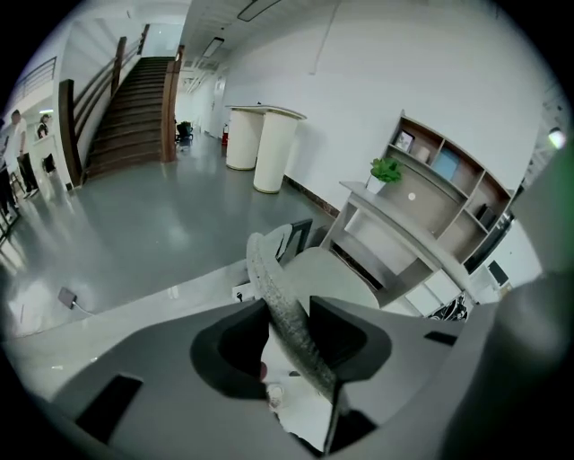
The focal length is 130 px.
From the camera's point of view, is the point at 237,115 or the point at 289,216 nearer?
the point at 289,216

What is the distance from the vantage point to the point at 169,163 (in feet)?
4.455

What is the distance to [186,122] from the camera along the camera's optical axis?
2.508 m

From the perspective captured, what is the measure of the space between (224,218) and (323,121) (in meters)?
1.243

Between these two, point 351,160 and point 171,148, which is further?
point 171,148

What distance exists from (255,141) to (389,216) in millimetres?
1602

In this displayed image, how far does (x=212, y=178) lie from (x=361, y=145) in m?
1.446

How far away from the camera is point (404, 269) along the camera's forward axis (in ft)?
2.753

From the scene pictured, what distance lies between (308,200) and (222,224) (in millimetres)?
910

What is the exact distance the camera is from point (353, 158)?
3.249 ft

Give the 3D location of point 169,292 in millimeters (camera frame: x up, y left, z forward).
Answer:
(-268, 510, 451)

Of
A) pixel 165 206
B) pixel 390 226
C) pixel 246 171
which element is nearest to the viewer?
pixel 390 226

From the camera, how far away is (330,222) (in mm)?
1190

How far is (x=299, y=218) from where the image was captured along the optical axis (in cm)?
109.5

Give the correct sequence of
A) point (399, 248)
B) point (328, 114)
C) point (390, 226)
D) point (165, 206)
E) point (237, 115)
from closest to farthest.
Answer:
point (390, 226)
point (165, 206)
point (399, 248)
point (328, 114)
point (237, 115)

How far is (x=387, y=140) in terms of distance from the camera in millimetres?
755

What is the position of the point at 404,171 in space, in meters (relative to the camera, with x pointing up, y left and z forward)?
(0.424, -0.829, 0.737)

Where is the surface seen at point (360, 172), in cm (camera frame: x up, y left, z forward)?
(48.6, -60.3, 98.8)

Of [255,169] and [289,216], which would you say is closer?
[289,216]

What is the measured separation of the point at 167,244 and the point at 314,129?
153.6 centimetres

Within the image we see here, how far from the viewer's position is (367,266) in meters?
0.885

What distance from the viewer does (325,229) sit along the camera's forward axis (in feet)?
3.679

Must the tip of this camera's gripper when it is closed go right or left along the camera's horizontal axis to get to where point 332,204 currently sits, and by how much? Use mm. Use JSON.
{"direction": "right", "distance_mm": 434}

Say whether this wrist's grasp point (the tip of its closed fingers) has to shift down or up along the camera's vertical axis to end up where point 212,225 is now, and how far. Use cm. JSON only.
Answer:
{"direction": "up", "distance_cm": 9.0}

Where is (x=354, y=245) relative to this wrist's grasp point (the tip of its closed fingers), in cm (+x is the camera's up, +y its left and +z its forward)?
(-6.3, -52.2, 88.2)

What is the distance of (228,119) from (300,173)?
2.626 meters

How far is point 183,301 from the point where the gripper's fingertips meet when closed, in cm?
61.0
